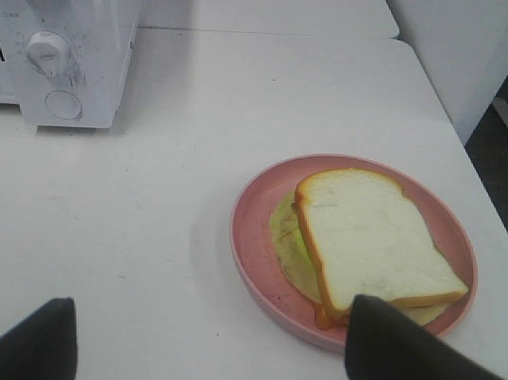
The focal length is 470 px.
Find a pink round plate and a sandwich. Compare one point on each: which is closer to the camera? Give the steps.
Pink round plate: at (252, 247), depth ≈ 42.5 cm
Sandwich: at (368, 240), depth ≈ 38.1 cm
Compare the depths: 38.1 < 42.5
Closer to the camera: sandwich
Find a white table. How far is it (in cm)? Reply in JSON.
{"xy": [147, 237], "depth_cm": 43.8}
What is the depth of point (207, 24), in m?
0.70
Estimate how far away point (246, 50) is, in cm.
65.5
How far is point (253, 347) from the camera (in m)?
0.37
